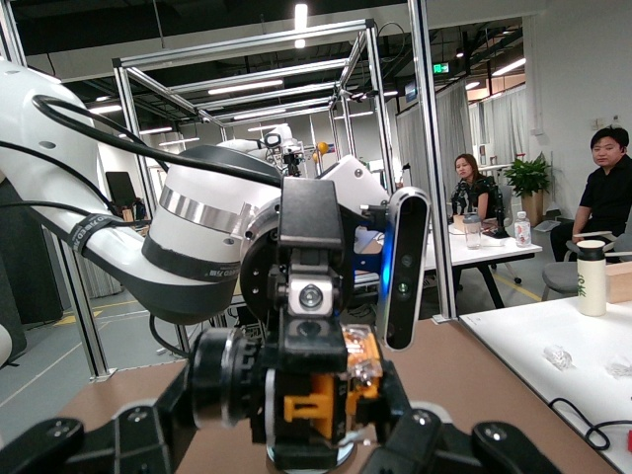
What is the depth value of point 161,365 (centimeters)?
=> Around 125.8 centimeters
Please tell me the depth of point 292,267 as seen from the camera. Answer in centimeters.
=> Around 13.6 centimeters
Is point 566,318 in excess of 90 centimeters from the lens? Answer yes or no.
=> Yes
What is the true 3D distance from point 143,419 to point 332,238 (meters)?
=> Around 0.084 meters
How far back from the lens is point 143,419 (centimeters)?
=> Around 11.1 centimeters
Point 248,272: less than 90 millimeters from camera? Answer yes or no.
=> No
